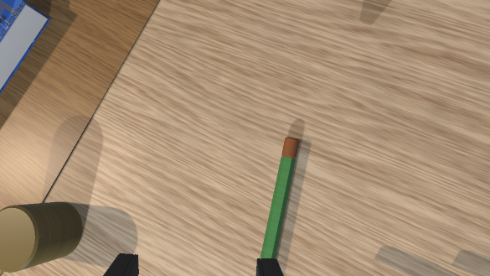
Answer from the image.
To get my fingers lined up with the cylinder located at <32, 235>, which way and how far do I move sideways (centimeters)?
Should be 11.2 cm to the left.
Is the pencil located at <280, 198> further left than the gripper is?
nope
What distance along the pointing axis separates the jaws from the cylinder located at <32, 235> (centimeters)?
Close to 6.8 cm.
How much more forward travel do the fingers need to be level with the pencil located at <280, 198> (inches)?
Roughly 3.1 in.
